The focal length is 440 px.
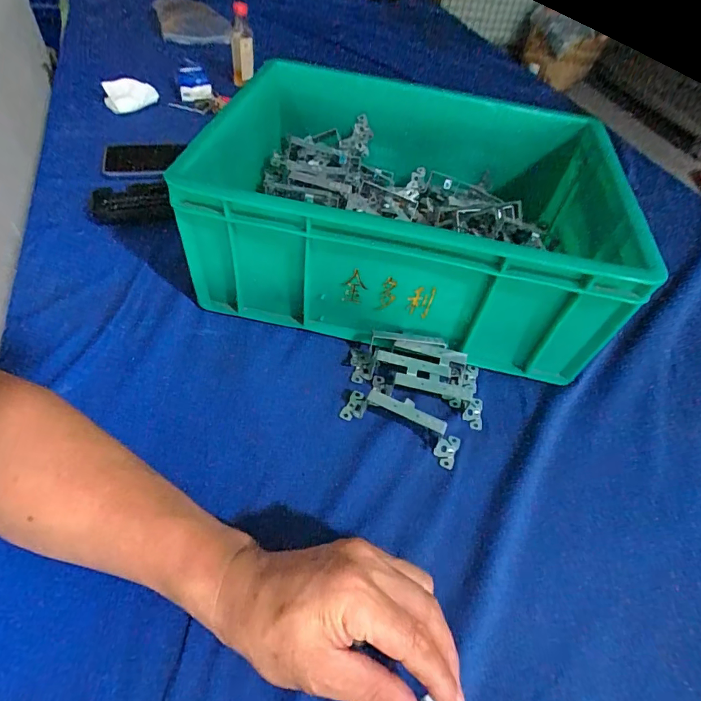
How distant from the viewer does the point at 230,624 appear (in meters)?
0.241

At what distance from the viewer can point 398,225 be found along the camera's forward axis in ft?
1.091

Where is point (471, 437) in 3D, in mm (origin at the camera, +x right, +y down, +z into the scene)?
(109, 79, 396)

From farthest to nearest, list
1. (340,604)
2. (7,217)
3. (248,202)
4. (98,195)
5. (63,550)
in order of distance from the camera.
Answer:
1. (7,217)
2. (98,195)
3. (248,202)
4. (63,550)
5. (340,604)

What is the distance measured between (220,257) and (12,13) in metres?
1.112

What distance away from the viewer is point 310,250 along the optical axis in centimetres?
37.2

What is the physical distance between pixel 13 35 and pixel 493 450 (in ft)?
4.353

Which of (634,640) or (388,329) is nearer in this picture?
(634,640)

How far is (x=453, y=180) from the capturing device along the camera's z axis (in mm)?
571

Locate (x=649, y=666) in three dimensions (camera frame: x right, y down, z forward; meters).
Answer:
(0.199, 0.210, 0.292)

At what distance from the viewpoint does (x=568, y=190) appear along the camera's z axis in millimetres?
537

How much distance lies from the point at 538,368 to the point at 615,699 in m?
0.254

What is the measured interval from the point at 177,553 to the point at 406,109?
0.529 m

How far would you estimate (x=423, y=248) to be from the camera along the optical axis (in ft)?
1.146

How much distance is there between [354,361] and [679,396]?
33.1cm

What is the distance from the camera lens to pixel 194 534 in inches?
10.65

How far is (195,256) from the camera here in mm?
411

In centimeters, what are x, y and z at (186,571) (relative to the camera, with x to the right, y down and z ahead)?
(-9.5, 12.8, 25.4)

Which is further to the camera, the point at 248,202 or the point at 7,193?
the point at 7,193

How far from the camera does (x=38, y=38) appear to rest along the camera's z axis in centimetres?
110.8

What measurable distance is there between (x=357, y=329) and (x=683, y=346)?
366 millimetres

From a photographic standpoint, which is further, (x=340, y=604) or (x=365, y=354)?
(x=365, y=354)

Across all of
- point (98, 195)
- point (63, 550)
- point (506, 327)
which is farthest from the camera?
point (98, 195)
